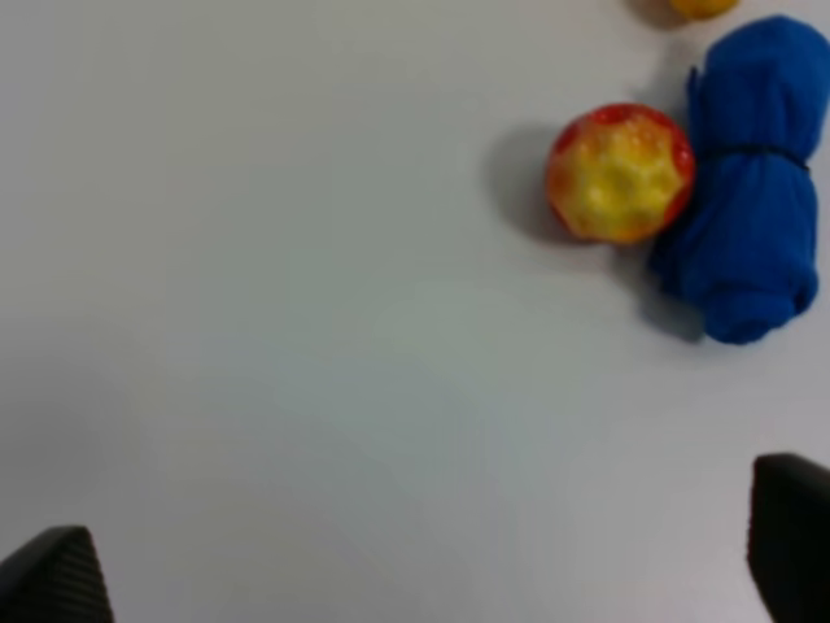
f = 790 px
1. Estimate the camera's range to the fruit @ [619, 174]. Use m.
That's 0.358 metres.
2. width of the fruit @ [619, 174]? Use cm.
About 6.7 centimetres across.
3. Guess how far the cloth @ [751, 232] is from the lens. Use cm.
36.5 centimetres or so.
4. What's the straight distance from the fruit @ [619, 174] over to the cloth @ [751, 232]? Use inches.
About 2.7 inches.
